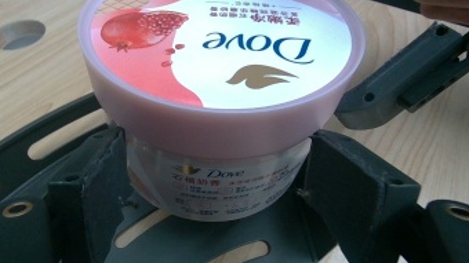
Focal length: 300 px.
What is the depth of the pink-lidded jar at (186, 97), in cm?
8.2
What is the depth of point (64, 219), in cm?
6.8
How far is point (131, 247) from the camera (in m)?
0.158
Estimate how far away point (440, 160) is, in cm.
19.0
